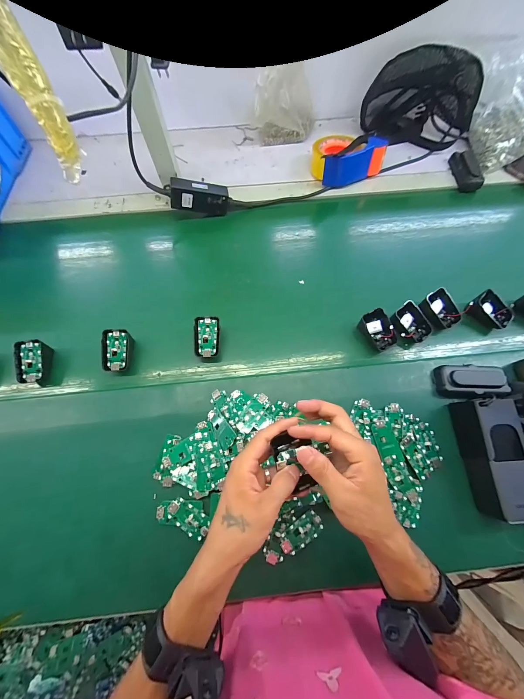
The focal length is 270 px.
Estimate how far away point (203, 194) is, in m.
0.532
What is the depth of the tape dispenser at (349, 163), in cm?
59.6
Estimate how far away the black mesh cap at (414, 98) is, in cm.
61.1
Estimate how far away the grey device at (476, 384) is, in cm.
43.0
